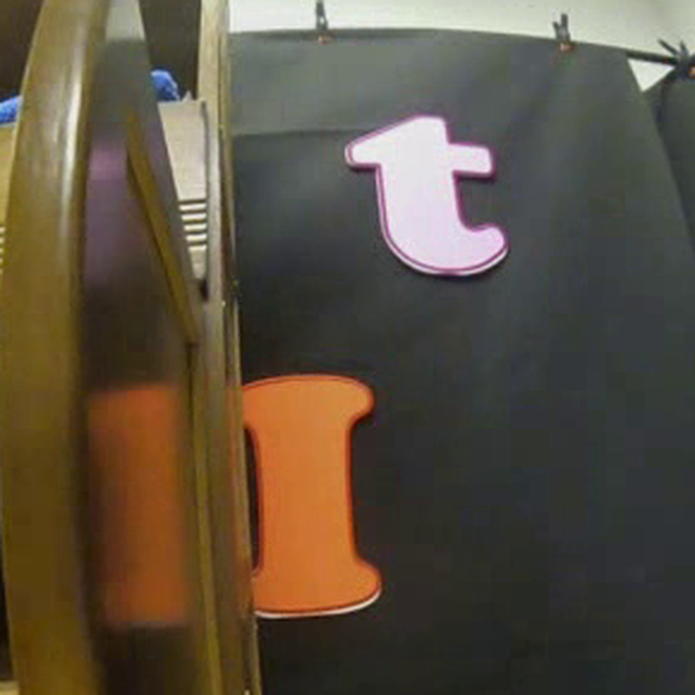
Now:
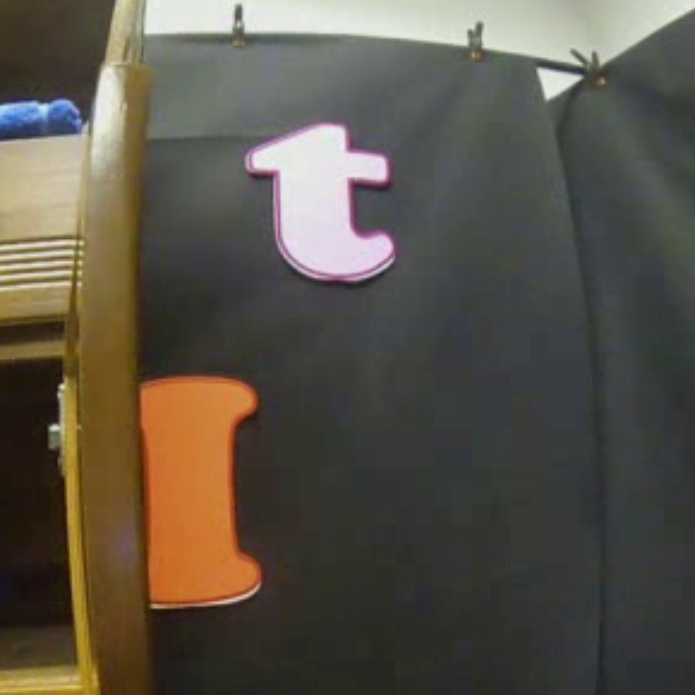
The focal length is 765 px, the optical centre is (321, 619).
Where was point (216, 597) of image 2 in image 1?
[334, 606]
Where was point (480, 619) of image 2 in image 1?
[610, 627]
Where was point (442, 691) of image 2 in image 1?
out of view
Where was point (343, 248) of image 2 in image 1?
[453, 241]
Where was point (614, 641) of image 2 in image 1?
out of view
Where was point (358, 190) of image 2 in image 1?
[463, 182]
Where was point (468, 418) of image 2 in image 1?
[592, 415]
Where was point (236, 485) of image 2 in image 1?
[353, 487]
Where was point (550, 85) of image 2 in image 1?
[643, 75]
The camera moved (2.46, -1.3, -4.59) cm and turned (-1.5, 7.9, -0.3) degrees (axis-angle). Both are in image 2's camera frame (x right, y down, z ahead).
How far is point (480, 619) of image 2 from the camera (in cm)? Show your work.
Same point in image 1: (610, 627)
Lens distortion: too large to triangulate
Estimated depth ≈ 105.9 cm
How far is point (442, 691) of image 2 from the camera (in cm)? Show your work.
Same point in image 1: out of view, so can't triangulate
Estimated depth ≈ 107.0 cm
